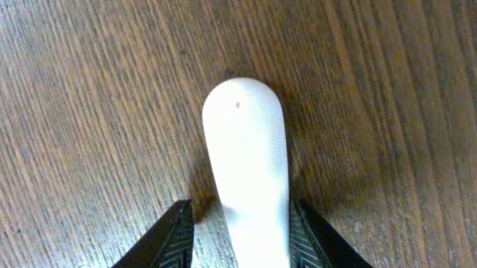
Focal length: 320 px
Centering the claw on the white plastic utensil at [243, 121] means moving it zero centimetres right and three centimetres up.
